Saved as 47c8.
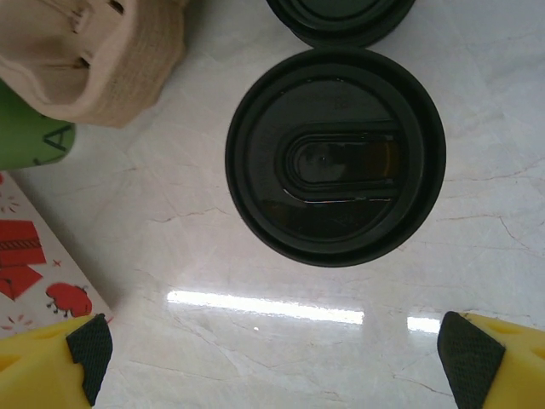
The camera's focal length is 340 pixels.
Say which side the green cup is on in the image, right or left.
Left.

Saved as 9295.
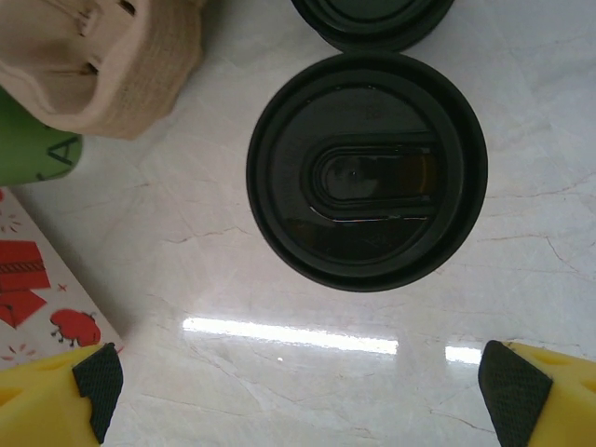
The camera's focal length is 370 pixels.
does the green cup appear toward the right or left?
Left.

